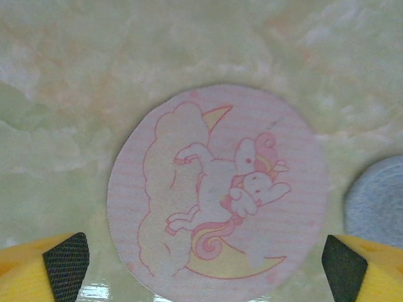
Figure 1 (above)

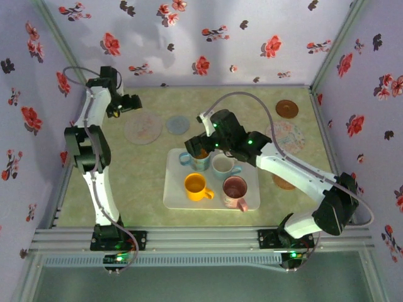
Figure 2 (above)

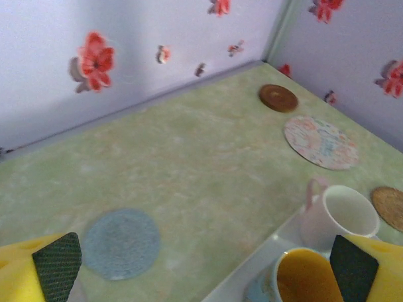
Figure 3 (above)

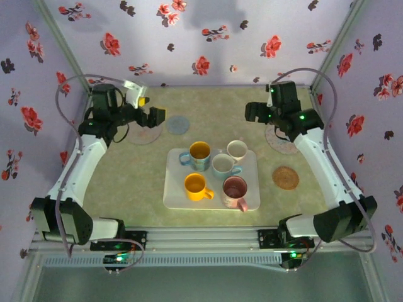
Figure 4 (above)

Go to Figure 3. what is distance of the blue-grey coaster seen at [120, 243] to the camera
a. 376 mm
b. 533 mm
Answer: a
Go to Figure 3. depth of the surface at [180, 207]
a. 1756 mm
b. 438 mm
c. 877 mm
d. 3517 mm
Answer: b
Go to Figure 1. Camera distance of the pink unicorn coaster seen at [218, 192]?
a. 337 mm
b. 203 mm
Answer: b
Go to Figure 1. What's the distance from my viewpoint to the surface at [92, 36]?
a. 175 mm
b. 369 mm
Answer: a
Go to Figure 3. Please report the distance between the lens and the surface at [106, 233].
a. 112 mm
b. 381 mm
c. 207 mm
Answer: b
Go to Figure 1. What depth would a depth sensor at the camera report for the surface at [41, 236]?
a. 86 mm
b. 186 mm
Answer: b
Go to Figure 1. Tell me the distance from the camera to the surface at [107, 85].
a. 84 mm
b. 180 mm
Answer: b
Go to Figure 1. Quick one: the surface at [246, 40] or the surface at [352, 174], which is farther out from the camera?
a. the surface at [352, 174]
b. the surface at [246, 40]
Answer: a
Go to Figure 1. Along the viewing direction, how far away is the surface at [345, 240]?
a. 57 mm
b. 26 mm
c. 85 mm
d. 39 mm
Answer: c
